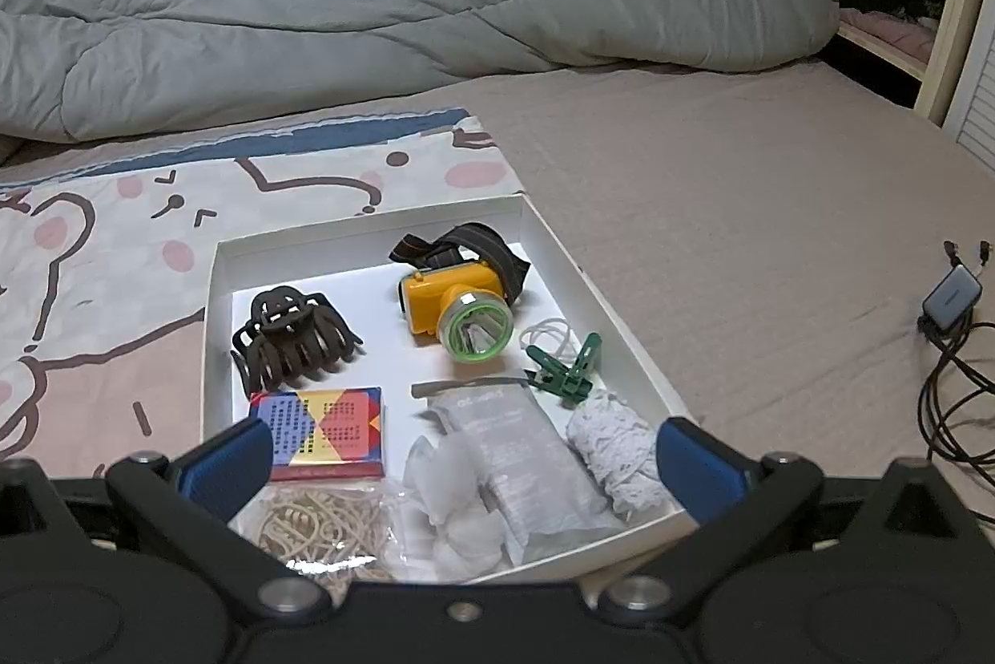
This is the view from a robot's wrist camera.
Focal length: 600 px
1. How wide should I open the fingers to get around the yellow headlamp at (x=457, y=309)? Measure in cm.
8.9cm.
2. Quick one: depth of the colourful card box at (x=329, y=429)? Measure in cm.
34.8cm.
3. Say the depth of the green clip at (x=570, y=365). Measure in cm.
41.8cm.
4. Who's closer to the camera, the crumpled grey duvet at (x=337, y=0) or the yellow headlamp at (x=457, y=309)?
The yellow headlamp.
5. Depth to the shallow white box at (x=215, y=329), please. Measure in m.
0.396m.
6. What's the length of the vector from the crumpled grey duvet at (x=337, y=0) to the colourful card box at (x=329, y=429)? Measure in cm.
64.2cm.
